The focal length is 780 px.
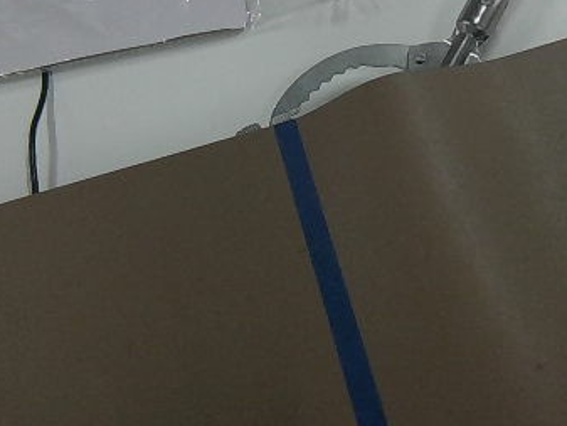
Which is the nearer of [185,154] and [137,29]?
[185,154]

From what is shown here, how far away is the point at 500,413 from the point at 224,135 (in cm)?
25.9

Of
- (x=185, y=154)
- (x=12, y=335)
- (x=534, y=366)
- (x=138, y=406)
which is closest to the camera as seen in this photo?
(x=534, y=366)

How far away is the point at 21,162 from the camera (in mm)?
491

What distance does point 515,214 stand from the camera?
30.2 centimetres

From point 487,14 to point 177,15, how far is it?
0.669 ft

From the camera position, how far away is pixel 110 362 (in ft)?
1.005

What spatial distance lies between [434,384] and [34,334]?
155 millimetres

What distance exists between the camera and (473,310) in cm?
28.8

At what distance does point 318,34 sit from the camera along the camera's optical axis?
49.9 centimetres

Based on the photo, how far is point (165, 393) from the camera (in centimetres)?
29.6

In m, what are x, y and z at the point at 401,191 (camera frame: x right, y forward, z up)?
(0.048, 0.315, 0.009)

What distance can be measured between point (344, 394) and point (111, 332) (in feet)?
0.306

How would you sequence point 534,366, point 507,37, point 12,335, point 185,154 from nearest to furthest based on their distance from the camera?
1. point 534,366
2. point 12,335
3. point 185,154
4. point 507,37

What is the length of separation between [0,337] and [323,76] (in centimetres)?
24.1

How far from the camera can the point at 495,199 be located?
0.307 m

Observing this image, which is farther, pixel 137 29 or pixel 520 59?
pixel 137 29

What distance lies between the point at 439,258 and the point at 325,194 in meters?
0.055

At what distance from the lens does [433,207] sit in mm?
309

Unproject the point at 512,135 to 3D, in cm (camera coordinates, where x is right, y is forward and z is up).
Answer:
(9.6, 31.9, 3.2)

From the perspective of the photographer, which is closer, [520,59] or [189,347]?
[189,347]

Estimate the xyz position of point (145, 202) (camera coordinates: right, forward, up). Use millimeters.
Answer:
(-57, 336, 5)

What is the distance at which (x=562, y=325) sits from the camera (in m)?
0.279
